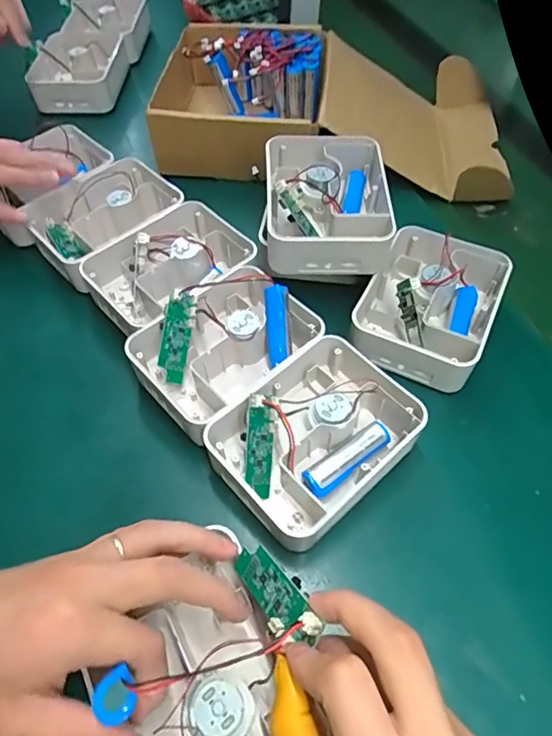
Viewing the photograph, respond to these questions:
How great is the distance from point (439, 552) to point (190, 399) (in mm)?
205

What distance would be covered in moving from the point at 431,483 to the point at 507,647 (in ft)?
0.345

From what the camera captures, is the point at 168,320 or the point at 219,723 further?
the point at 168,320

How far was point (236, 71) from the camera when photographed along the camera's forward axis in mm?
556

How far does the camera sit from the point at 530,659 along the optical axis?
29.3 centimetres

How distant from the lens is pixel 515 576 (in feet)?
1.049

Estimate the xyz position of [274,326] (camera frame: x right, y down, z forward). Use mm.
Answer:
(-1, -31, 378)

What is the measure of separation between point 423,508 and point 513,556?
6.1cm

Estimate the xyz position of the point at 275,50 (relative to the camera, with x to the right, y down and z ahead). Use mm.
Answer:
(-1, -354, 564)

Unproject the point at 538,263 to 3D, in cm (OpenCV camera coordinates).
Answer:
(25.8, -10.3, 49.7)

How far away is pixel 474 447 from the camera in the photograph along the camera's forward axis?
0.370m

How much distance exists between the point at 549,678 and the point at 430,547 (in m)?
0.091

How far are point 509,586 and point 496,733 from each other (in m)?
0.079

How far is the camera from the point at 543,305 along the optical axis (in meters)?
0.463

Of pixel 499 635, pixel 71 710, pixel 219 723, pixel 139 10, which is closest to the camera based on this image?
pixel 71 710

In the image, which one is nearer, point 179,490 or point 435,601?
point 435,601

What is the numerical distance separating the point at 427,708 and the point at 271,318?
25.6 centimetres

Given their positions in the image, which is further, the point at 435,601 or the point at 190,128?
the point at 190,128

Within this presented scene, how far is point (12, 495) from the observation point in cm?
34.2

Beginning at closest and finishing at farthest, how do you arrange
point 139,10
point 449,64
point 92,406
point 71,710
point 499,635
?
1. point 71,710
2. point 499,635
3. point 92,406
4. point 449,64
5. point 139,10

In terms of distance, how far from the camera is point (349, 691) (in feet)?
0.610

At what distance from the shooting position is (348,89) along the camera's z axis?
0.561 meters

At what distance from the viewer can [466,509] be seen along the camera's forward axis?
1.137 feet
